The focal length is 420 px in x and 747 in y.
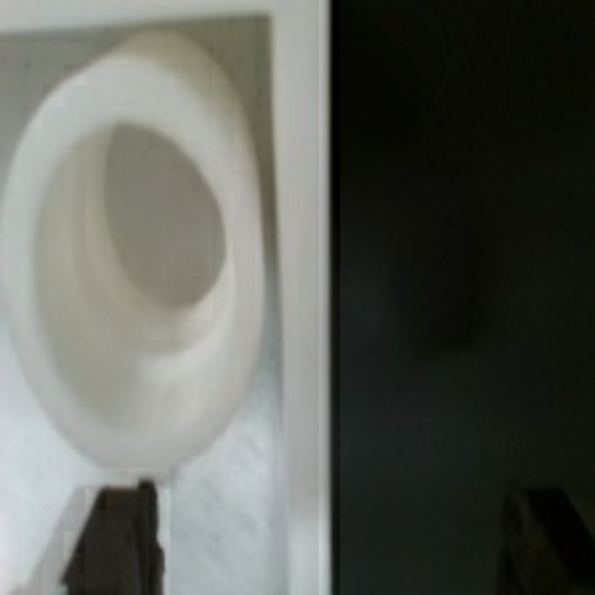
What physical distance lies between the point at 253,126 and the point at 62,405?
0.133 feet

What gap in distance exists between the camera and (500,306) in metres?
0.096

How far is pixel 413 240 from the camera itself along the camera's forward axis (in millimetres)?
89

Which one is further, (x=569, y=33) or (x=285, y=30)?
(x=569, y=33)

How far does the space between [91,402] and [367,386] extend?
5.7cm

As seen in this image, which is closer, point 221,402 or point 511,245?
point 221,402

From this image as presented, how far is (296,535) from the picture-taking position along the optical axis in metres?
0.068

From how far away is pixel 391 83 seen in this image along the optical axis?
0.266ft

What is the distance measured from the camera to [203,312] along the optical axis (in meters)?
0.080

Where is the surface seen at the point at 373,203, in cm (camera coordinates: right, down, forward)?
(1.5, -1.0, 8.6)

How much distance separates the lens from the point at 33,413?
8.5 cm

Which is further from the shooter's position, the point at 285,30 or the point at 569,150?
the point at 569,150

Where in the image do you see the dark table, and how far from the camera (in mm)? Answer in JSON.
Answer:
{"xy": [452, 266], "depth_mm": 92}

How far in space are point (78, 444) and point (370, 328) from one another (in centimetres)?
5.8

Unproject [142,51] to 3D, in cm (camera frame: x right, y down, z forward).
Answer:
(-2.1, -1.8, 5.6)

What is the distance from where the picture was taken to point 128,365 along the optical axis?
7.0 centimetres

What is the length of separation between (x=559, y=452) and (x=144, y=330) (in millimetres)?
101

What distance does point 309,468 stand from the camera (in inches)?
2.56
